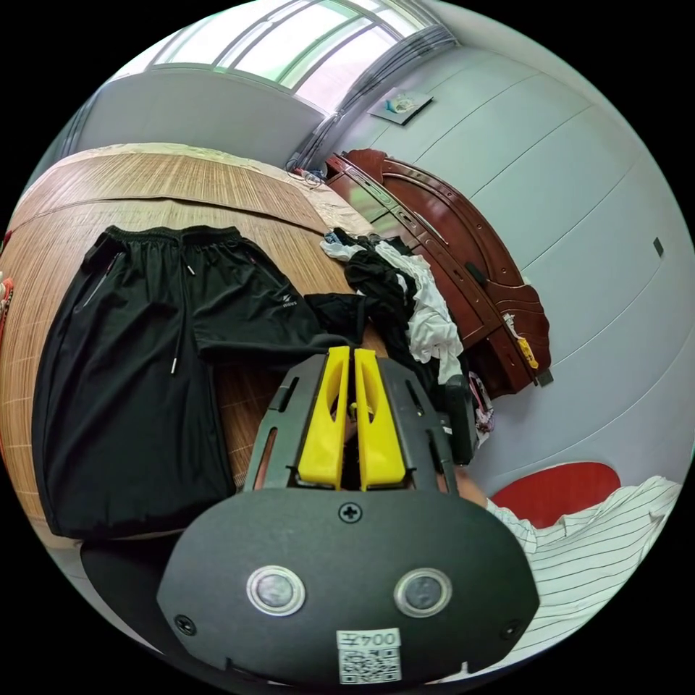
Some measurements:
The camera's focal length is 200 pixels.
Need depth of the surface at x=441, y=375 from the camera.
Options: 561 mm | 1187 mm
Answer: 1187 mm
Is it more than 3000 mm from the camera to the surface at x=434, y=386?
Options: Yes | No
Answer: No
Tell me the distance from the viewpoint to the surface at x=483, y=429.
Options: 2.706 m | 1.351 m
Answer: 1.351 m
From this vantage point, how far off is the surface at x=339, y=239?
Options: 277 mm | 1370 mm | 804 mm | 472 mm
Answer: 1370 mm
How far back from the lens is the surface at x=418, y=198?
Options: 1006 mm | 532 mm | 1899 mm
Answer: 1899 mm
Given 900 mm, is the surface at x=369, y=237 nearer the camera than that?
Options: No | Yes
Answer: No
